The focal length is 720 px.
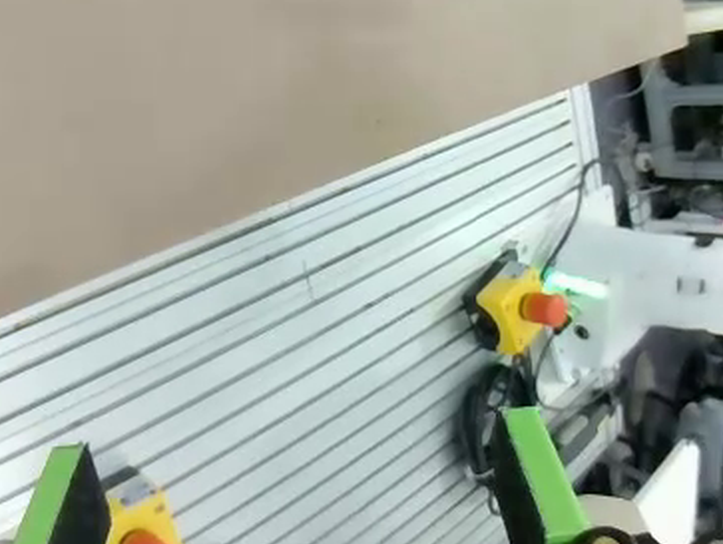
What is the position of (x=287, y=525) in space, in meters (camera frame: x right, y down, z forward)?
(-0.070, 0.253, 0.692)

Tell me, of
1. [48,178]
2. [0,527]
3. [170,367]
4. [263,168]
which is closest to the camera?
[48,178]

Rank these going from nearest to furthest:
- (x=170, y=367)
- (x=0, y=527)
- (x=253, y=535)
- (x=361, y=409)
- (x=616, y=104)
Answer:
(x=0, y=527), (x=170, y=367), (x=253, y=535), (x=361, y=409), (x=616, y=104)

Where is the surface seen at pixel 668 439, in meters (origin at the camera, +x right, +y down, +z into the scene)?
(1.322, 0.720, 2.870)

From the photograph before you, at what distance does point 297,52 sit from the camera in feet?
1.502

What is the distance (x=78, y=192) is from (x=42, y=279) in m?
0.052

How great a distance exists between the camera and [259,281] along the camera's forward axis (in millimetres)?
633

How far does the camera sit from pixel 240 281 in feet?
2.028

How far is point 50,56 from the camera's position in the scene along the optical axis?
349 millimetres

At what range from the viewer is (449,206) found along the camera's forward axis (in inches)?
30.92

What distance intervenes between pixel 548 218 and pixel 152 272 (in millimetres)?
546

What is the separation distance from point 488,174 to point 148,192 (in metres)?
0.509

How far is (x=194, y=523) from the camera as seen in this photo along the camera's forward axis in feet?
2.025

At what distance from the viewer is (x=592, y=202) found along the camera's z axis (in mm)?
980

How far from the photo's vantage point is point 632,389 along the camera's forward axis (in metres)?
2.827

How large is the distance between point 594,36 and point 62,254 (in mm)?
579

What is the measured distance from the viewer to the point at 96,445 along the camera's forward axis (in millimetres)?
543

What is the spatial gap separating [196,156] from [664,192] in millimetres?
2654

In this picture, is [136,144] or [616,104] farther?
[616,104]

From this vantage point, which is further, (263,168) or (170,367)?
(170,367)

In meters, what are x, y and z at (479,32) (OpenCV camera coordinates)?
(0.101, -0.199, 0.579)

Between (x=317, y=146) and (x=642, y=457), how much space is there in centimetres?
287.4

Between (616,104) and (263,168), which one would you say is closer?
(263,168)
